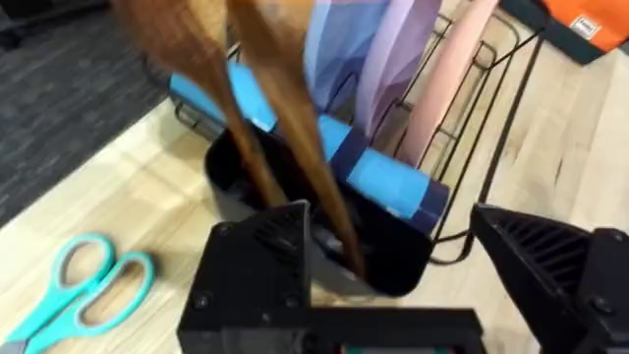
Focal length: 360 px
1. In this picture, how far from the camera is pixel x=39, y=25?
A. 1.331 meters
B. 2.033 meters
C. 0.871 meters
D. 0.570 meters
A
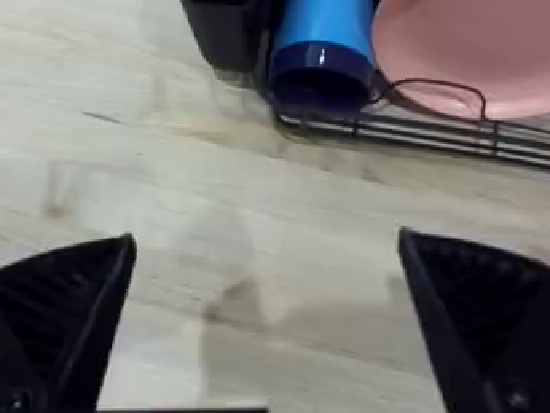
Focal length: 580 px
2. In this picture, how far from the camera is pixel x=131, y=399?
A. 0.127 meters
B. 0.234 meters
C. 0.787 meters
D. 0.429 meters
D
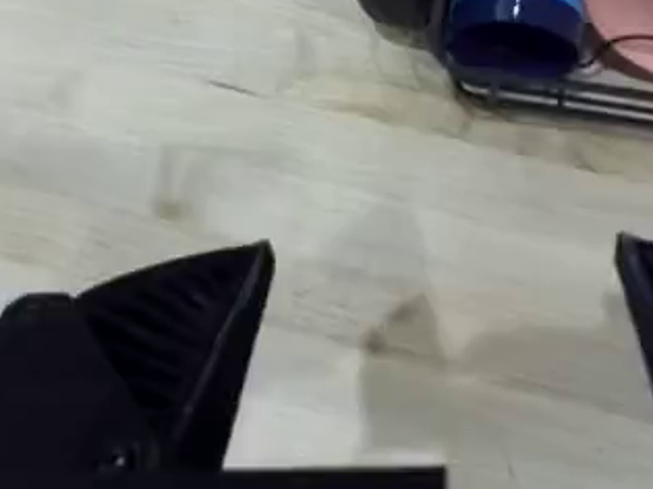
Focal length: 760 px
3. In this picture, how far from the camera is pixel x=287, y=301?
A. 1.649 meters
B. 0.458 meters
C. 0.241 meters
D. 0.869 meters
B
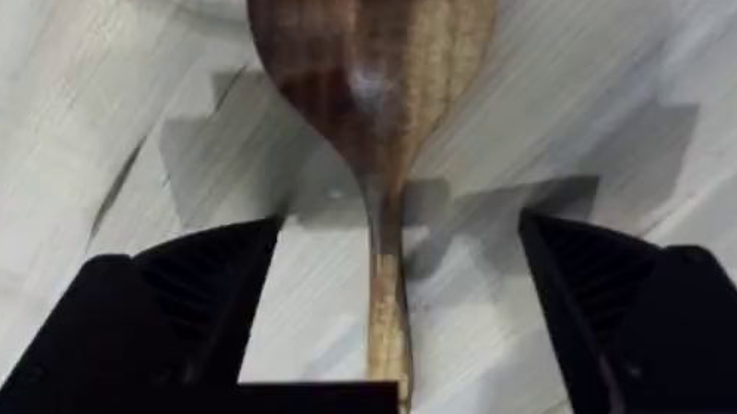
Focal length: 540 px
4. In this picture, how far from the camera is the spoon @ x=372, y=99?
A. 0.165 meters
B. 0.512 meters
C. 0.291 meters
A
